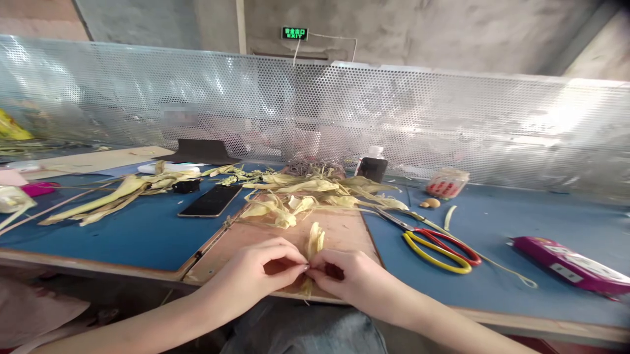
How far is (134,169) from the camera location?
1.602 ft

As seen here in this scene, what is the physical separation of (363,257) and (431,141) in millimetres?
681

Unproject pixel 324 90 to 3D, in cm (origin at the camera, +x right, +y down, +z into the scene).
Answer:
(5.6, -42.7, 56.7)

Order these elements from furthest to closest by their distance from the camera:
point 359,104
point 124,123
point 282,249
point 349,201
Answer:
point 124,123 > point 359,104 > point 349,201 > point 282,249

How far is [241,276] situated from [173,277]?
12.4 centimetres

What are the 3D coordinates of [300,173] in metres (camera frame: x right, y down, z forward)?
(-0.032, -0.033, 0.604)

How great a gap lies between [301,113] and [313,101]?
6.8 cm

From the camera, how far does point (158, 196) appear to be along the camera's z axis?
0.368 m

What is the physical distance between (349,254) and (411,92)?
0.690 metres

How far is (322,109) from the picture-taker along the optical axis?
0.600 m

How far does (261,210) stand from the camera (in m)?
0.322

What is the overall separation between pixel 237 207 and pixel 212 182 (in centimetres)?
17.3

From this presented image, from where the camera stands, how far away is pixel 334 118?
2.002ft

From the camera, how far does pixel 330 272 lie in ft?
0.673

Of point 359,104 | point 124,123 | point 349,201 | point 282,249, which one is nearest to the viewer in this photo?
point 282,249

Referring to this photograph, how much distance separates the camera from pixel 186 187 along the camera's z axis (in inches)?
15.06

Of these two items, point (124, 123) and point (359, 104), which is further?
point (124, 123)

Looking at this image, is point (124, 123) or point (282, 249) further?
point (124, 123)

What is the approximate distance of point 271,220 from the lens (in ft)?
1.052

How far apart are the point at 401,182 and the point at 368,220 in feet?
1.243

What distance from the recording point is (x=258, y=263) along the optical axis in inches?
6.52

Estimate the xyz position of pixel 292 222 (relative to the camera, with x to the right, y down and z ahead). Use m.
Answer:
(-0.031, 0.110, 0.304)

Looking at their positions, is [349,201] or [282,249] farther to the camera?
[349,201]
